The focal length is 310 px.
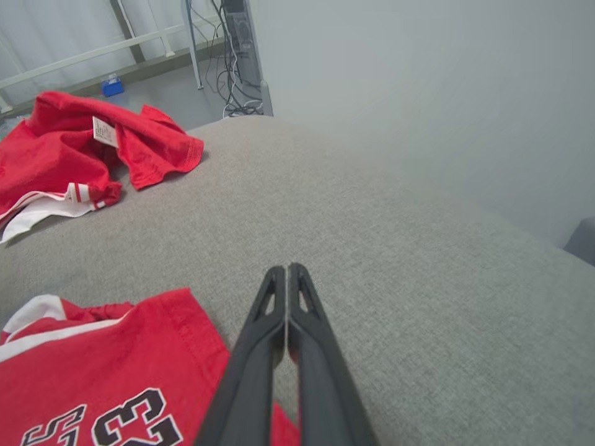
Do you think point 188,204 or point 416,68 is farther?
point 416,68

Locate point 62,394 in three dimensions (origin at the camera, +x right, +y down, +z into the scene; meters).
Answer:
(-0.111, 0.081, 0.130)

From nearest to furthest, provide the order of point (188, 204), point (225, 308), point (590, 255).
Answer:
point (225, 308), point (188, 204), point (590, 255)

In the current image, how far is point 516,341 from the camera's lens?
0.550 feet

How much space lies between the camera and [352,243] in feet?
0.79

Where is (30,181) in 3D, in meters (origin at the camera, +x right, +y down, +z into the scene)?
(-0.296, -0.046, 0.322)

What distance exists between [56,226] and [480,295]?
15.73 inches

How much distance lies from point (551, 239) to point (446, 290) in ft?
1.34

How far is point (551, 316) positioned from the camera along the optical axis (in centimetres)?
18.0

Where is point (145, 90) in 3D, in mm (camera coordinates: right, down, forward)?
(-1114, -973, 2255)

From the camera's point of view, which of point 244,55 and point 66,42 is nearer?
point 244,55

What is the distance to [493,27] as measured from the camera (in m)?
0.43

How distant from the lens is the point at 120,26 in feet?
7.95

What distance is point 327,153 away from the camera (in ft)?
1.24

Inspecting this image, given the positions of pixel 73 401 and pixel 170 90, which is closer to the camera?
pixel 73 401

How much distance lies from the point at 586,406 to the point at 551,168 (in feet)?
1.34

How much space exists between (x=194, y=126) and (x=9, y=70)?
1745 millimetres

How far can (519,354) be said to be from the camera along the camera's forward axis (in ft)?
0.53

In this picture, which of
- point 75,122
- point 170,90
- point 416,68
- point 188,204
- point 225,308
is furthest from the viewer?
point 170,90

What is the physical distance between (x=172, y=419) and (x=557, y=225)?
0.56m

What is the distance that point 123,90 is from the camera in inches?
90.81

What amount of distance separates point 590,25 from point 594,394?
1.327 ft

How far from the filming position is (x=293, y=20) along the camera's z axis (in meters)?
0.80
